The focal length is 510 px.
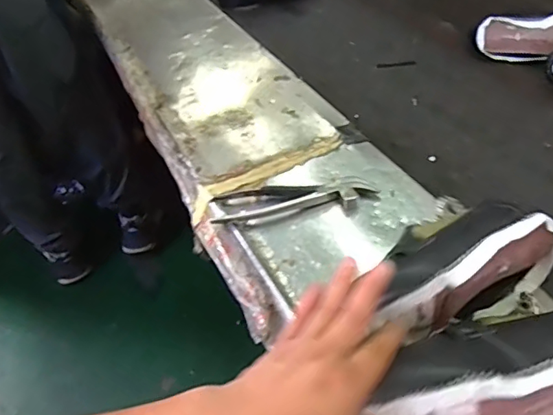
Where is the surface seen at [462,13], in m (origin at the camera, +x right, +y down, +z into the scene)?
(0.396, -0.414, 1.071)

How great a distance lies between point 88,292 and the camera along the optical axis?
4.641 feet

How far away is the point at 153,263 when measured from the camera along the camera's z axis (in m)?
1.45

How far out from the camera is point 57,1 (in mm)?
1051

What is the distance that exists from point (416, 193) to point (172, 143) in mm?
337

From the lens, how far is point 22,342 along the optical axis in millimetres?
1329

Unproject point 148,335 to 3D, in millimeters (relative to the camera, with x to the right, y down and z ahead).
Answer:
(-325, 327, 1312)

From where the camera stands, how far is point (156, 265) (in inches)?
56.84

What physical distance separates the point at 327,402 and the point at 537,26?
2.704 feet

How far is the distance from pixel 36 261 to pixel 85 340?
0.996ft

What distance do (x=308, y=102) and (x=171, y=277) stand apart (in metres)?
0.79

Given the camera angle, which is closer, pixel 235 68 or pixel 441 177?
pixel 441 177

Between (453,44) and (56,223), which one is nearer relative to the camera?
(453,44)

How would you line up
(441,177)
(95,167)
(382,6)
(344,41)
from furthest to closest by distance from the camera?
(95,167) → (382,6) → (344,41) → (441,177)

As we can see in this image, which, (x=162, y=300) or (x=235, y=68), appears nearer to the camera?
(x=235, y=68)

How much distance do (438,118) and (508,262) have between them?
379mm

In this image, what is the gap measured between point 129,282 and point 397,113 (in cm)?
93.4

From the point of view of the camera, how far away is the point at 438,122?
2.530ft

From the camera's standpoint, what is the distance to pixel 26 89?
1.10 meters

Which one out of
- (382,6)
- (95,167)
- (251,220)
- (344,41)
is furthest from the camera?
(95,167)

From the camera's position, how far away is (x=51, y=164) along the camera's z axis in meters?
1.25

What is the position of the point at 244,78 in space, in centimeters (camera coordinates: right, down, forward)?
(-5.2, -21.1, 83.0)

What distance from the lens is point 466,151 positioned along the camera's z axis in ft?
2.35
